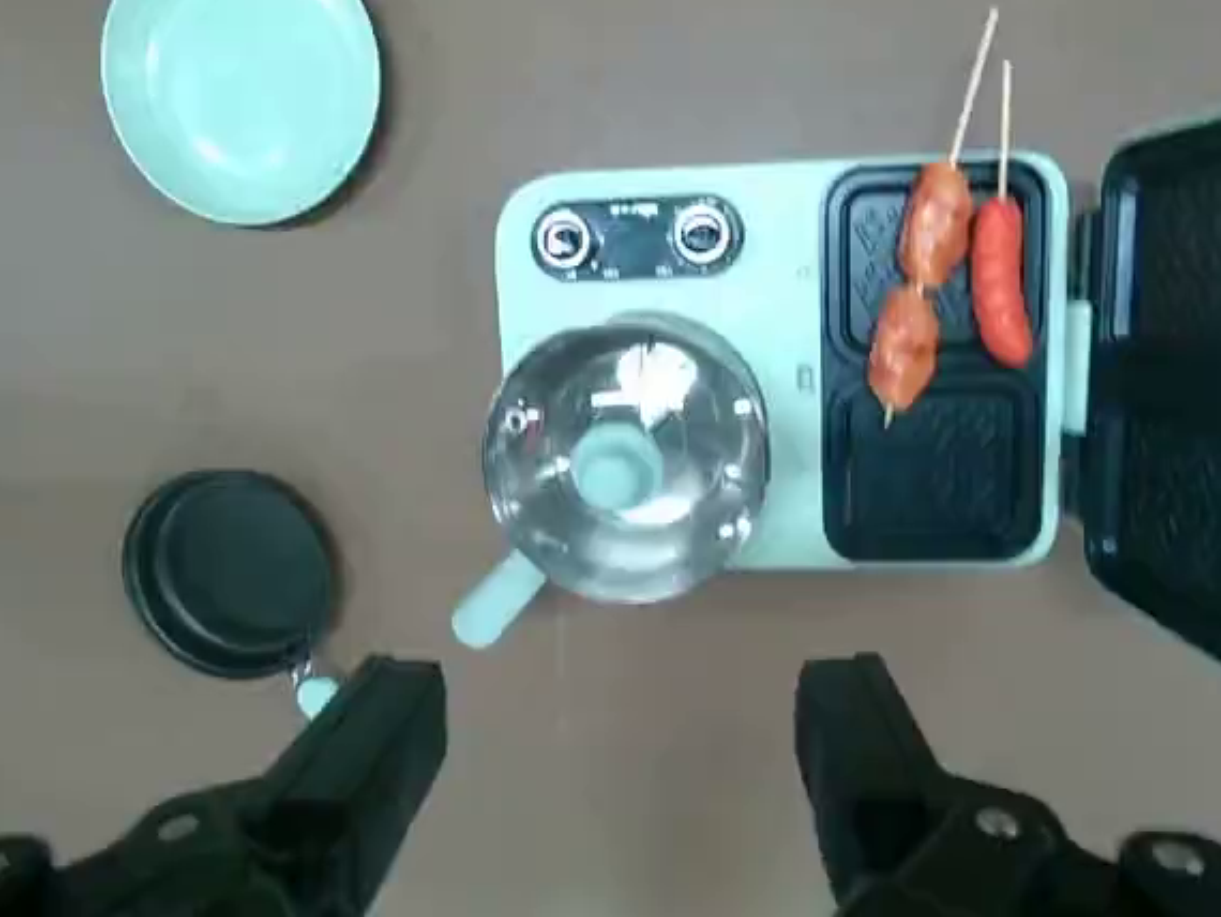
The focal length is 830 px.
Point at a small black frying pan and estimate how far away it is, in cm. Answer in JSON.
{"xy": [230, 570], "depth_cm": 62.7}
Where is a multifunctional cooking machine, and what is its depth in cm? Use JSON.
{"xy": [780, 371], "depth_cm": 52.3}
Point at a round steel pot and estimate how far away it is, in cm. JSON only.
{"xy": [626, 457], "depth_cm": 42.1}
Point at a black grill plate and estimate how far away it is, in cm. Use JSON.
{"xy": [939, 470], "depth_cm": 52.2}
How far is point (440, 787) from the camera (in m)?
0.648
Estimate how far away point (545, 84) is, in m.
0.558
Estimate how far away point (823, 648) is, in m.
0.600
